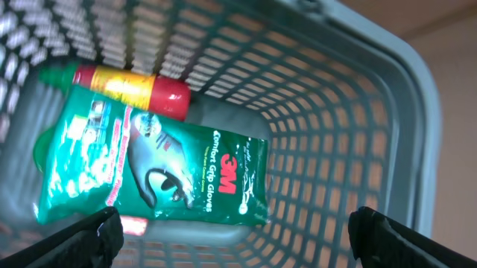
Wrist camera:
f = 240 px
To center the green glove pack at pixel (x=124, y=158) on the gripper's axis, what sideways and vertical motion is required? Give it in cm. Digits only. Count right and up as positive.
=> -14.4, -9.0
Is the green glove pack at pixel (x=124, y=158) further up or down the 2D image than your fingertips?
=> Up
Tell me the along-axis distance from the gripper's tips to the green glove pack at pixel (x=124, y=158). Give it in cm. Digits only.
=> 18.8
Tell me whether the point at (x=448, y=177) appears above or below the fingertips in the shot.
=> Above
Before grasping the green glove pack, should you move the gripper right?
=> Nope
